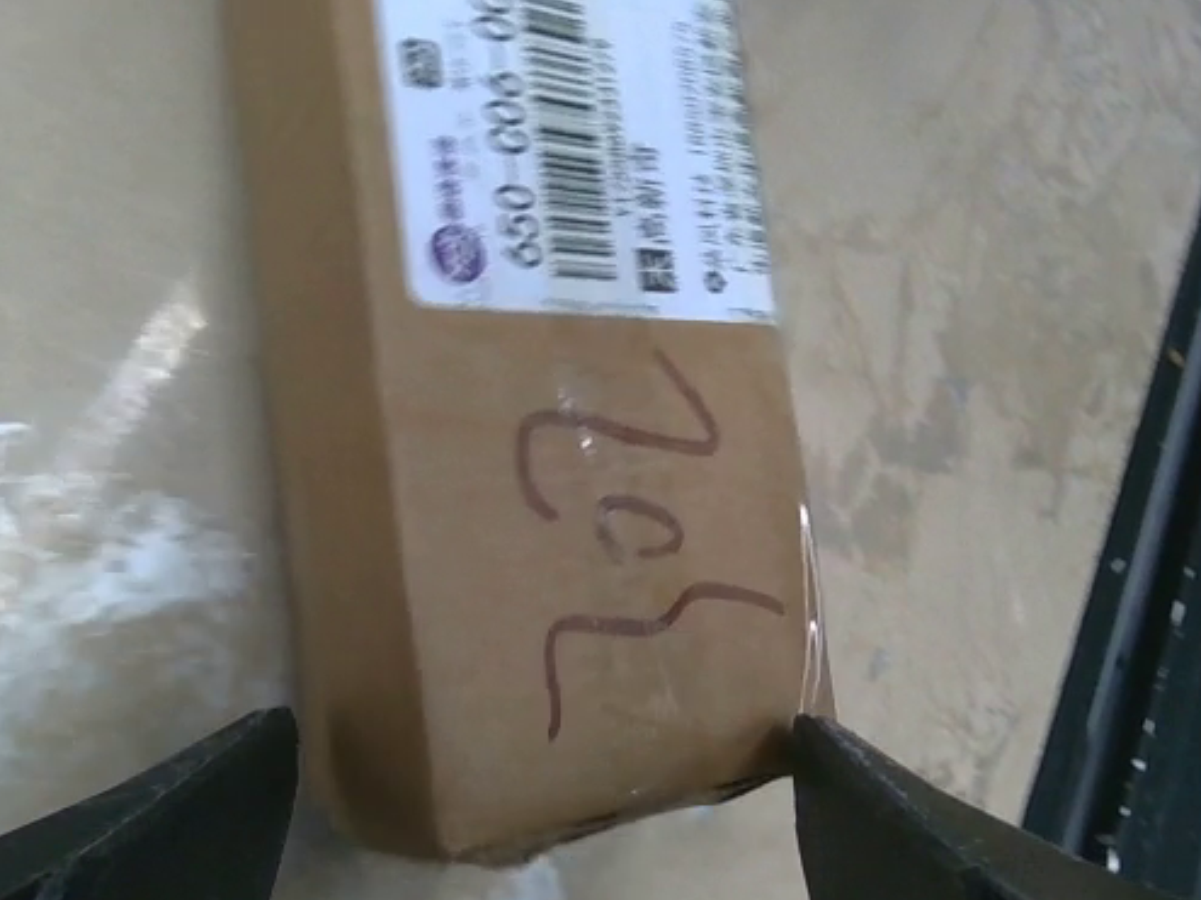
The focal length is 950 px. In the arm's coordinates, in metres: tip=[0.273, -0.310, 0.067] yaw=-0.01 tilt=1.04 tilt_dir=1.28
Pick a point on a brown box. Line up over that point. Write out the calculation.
Brown box: at (559, 634)
Where the gripper would land: (540, 736)
Offset right in the picture ≈ -0.005 m (measured parallel to the ground, though from here the point appears right of the landing spot)
Offset up in the picture ≈ 0.014 m
Picture right, in the arm's axes = (cos(yaw), sin(yaw)) = (cos(-0.01), sin(-0.01)) = (1.000, -0.010)
Picture up, in the arm's axes = (-sin(yaw), cos(yaw)) = (0.010, 1.000)
Move = offset right × picture right + offset up × picture up = -0.005 × (1.000, -0.010) + 0.014 × (0.010, 1.000) = (-0.005, 0.014) m
Goal = tip + move = (0.273, -0.310) + (-0.005, 0.014) = (0.268, -0.296) m
Length of the move = √((-0.005)² + 0.014²) = 0.015 m
Lined up before moving (within 0.02 m)? 0.015 < 0.02, so yes
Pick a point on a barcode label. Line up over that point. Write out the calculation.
Barcode label: at (559, 52)
Where the gripper would land: (540, 736)
Offset right in the picture ≈ -0.006 m (measured parallel to the ground, though from here the point appears right of the landing spot)
Offset up in the picture ≈ 0.103 m
Picture right, in the arm's axes = (cos(yaw), sin(yaw)) = (cos(-0.01), sin(-0.01)) = (1.000, -0.010)
Picture up, in the arm's axes = (-sin(yaw), cos(yaw)) = (0.010, 1.000)
Move = offset right × picture right + offset up × picture up = -0.006 × (1.000, -0.010) + 0.103 × (0.010, 1.000) = (-0.005, 0.103) m
Goal = tip + move = (0.273, -0.310) + (-0.005, 0.103) = (0.268, -0.207) m
Length of the move = √((-0.005)² + 0.103²) = 0.103 m
Lined up before moving (within 0.02 m)? 0.103 ≥ 0.02, so no
